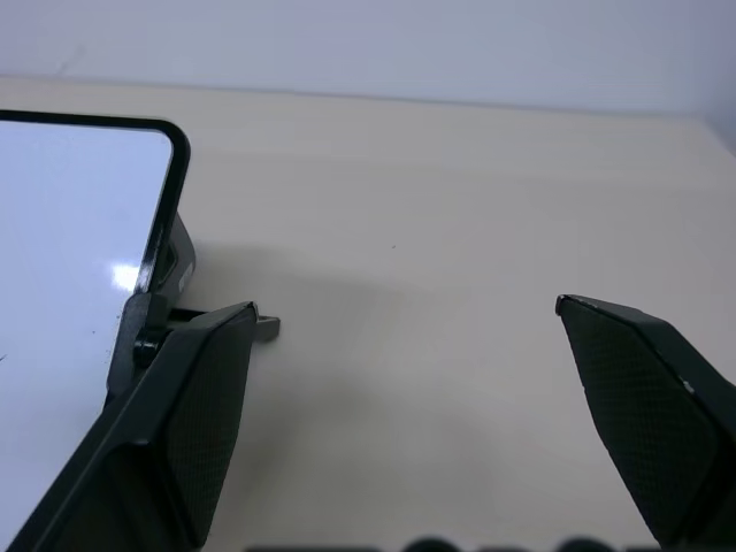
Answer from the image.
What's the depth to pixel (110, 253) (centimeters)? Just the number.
14.9

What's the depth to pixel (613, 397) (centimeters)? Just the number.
8.1

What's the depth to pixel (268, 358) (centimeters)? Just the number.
22.5

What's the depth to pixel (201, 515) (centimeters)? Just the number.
6.8

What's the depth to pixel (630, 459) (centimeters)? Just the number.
7.5

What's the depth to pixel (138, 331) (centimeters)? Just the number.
13.0

